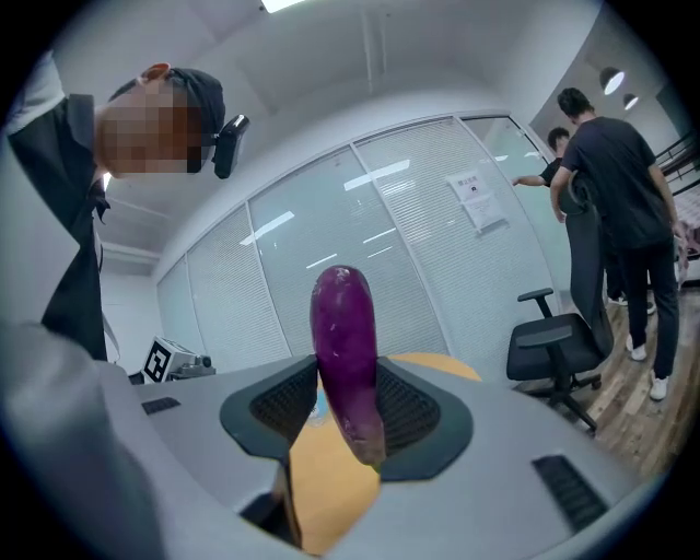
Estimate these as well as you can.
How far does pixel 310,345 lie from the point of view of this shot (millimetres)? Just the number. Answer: 1161
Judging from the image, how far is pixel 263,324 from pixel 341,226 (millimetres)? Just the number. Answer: 1001
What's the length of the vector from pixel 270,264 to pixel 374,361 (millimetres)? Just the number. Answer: 1353
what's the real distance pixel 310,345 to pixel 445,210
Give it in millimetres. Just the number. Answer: 1397
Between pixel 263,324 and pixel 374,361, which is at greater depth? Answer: pixel 263,324
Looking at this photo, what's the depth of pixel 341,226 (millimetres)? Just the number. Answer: 1181
